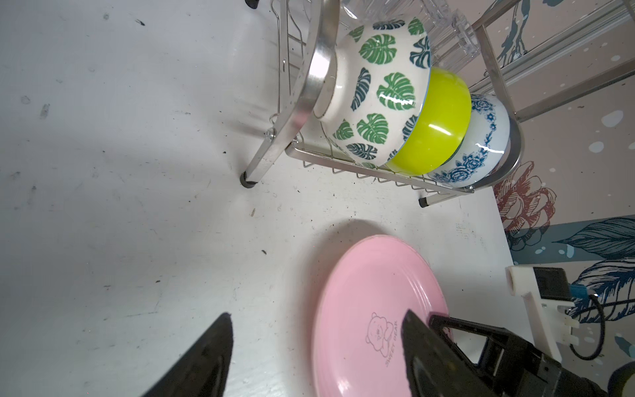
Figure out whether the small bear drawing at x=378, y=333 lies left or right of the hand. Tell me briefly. From the hand's current position, the small bear drawing at x=378, y=333 is to the right.
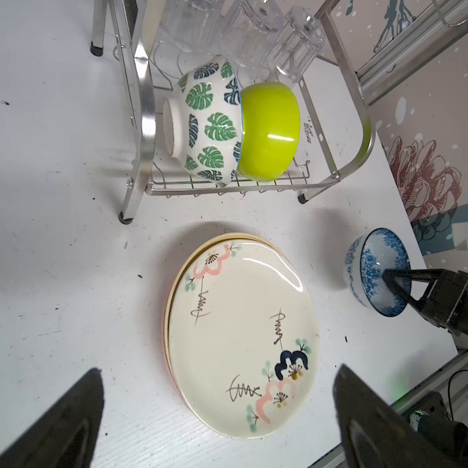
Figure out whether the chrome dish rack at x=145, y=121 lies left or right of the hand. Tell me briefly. From the hand's current position, the chrome dish rack at x=145, y=121 is to the left.
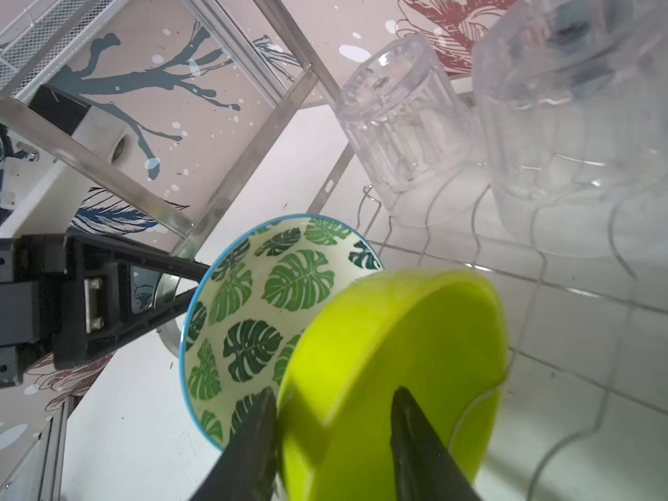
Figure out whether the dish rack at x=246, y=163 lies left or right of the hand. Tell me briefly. From the hand's current position, the dish rack at x=246, y=163 is to the left.
